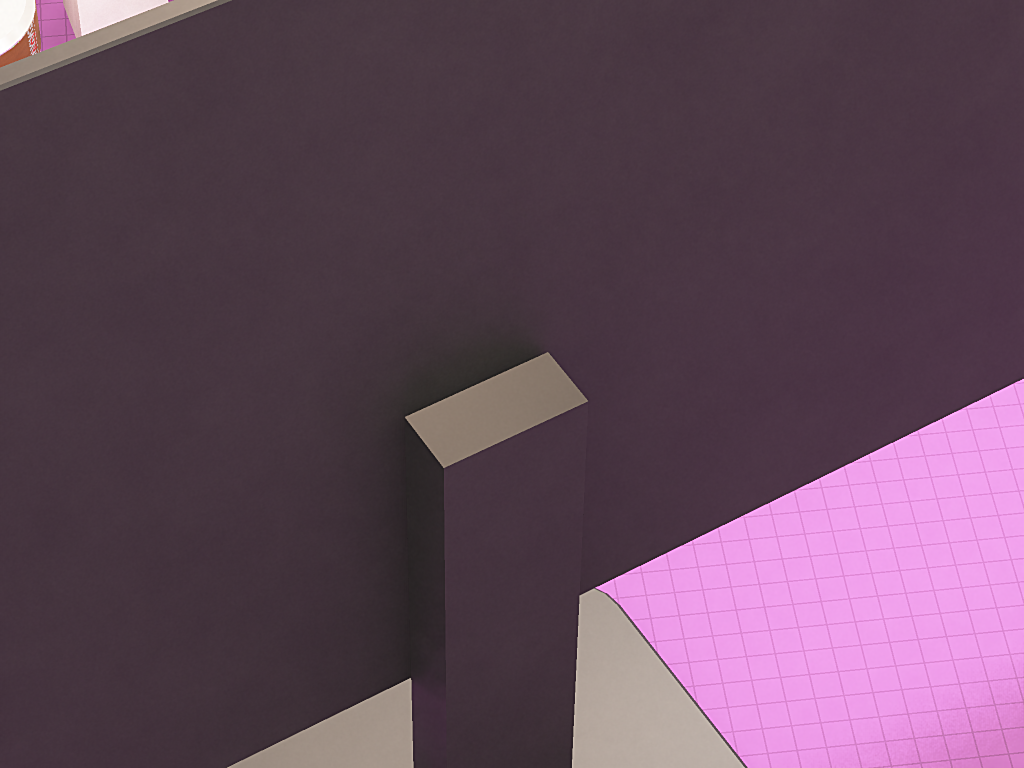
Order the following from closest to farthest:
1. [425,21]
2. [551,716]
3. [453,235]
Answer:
1. [425,21]
2. [453,235]
3. [551,716]

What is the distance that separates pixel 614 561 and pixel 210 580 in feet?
0.62

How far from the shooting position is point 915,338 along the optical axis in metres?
1.15

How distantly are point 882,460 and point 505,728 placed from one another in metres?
0.30

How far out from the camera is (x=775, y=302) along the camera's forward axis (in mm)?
1079

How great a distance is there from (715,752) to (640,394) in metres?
0.23

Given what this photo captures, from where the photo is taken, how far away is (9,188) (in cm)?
83.5

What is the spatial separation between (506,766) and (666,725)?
0.13m

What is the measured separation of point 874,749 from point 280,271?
0.44 metres

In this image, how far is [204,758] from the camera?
3.536ft

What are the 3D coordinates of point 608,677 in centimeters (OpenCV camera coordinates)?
(4.0, 12.1, 126.5)

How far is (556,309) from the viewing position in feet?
3.32

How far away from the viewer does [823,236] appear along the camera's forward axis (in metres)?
1.07

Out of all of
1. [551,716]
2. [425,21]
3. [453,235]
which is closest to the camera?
[425,21]

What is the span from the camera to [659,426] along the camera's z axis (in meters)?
1.09

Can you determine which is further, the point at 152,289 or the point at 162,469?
the point at 162,469

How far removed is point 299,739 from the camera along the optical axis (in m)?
1.24

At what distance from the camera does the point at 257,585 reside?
102.4 centimetres

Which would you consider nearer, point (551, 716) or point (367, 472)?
point (367, 472)

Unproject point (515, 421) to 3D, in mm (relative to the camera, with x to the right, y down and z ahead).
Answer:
(1, 12, 1002)

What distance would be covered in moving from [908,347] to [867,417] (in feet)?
0.11

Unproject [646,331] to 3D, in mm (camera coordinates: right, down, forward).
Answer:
(46, -18, 1048)
